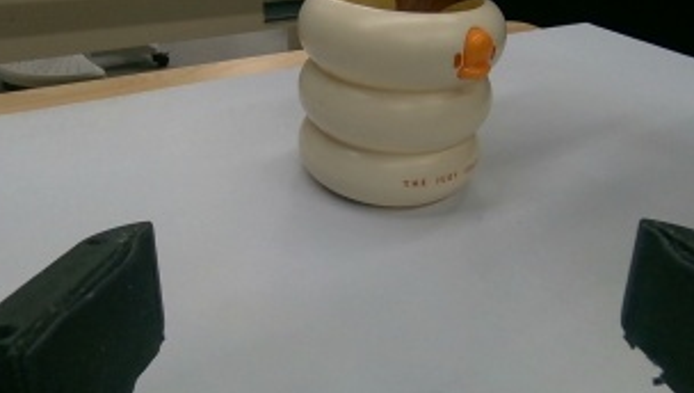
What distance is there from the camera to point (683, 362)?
79 millimetres

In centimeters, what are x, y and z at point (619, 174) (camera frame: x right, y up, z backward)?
(16.9, 1.3, -30.9)

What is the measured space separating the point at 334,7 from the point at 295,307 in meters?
0.13

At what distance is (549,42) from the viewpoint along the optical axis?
1.761 ft

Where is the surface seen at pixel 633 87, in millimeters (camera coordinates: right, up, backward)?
(250, 94, -437)

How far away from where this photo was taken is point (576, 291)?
0.22m

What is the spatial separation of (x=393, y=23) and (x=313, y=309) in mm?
126

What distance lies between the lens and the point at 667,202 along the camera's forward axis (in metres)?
0.28

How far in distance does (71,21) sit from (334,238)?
127.5 cm

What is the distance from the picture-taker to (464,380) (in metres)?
0.18

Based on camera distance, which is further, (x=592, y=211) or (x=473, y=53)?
(x=592, y=211)

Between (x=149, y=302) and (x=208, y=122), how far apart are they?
0.27m

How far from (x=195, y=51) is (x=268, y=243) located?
1.80 meters

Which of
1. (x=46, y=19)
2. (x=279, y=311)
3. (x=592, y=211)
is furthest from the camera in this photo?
(x=46, y=19)

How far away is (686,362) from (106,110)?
0.36 metres

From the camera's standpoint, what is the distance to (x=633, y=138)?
35.2 cm

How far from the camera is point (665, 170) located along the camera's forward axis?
317 millimetres

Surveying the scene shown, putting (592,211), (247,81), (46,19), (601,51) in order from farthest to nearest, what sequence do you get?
1. (46,19)
2. (601,51)
3. (247,81)
4. (592,211)

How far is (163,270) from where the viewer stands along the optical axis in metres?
0.22

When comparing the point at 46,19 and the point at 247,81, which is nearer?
the point at 247,81

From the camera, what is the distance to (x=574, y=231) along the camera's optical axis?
0.844 feet

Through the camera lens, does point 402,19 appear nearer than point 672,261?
No

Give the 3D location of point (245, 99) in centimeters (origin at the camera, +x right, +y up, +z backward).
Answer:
(-7.6, 7.3, -37.2)
